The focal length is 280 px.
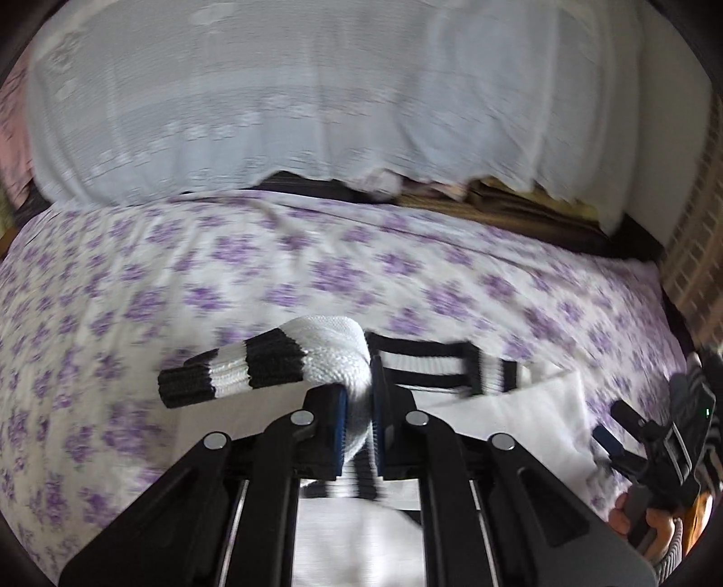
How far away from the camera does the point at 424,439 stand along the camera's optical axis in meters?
0.066

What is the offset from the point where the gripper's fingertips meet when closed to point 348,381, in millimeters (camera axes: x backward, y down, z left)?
(34, -4, 3)

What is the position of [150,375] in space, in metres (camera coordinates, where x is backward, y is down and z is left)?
(-0.230, 0.085, 0.224)

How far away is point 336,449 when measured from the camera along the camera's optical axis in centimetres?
6.7

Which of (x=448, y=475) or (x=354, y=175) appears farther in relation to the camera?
(x=354, y=175)

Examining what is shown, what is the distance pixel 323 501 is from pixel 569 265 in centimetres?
53.9

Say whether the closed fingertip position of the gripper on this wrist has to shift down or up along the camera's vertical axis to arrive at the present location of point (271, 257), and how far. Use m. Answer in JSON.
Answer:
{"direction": "up", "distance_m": 0.093}

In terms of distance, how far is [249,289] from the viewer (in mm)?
356

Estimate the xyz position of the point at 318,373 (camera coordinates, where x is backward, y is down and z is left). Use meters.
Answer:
(-0.098, 0.028, 0.014)

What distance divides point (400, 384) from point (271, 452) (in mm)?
237

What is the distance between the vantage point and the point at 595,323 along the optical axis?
1.225ft

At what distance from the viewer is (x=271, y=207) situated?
46.8 cm

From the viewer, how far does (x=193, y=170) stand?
1.643ft

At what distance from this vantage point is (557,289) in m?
0.400

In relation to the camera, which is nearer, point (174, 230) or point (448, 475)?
point (448, 475)

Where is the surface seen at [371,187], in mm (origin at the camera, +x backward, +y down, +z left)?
(-573, -237, -30)

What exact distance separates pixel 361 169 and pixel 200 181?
36.9 cm

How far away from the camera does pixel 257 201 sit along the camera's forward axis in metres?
0.480

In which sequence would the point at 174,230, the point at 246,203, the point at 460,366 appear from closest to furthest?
the point at 460,366, the point at 174,230, the point at 246,203

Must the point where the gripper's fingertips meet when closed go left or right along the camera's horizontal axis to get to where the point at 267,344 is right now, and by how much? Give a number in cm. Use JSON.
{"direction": "left", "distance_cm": 3.6}

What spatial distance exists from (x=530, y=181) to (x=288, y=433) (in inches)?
26.06

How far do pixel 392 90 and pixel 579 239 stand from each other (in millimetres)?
638

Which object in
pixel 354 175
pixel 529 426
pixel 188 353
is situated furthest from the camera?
pixel 354 175

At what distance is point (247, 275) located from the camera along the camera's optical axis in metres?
0.369

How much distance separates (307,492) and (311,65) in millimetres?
650

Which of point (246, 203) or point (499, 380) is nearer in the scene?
point (499, 380)

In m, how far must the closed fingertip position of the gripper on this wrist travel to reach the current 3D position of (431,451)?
0.073
